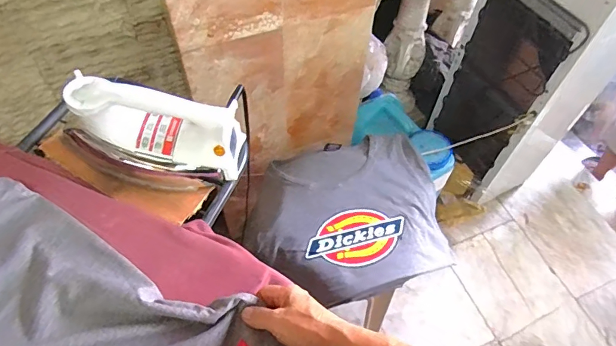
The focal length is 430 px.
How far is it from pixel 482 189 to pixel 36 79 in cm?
126.0

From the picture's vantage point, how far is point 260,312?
448 mm

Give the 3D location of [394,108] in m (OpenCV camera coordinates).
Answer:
(0.252, -0.186, 1.251)

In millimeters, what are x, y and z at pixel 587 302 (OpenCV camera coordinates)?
(889, 413, 1371)

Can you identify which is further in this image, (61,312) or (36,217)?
(36,217)

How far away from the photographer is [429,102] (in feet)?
4.94

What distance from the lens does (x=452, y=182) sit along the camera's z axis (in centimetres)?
143.3

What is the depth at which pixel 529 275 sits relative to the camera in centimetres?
140.3

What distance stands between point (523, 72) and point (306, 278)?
3.351 ft

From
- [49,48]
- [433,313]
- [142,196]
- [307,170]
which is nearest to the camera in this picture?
[142,196]

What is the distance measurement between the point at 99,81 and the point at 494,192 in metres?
1.39

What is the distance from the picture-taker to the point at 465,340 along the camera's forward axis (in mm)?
1290

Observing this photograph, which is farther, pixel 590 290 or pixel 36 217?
pixel 590 290

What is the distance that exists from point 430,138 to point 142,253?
0.88 m

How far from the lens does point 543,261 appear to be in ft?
4.75

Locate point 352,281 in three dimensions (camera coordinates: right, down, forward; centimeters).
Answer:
(9.3, 22.6, 89.9)

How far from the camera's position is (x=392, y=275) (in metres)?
0.92

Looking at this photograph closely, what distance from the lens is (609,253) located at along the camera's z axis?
1.47m

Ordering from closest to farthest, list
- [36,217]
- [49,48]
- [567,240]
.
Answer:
1. [36,217]
2. [49,48]
3. [567,240]

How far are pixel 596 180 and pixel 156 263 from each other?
1.99 m

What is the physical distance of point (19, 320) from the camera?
0.45 meters

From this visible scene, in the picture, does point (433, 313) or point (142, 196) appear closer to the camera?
point (142, 196)

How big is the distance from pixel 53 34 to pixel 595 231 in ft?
5.57
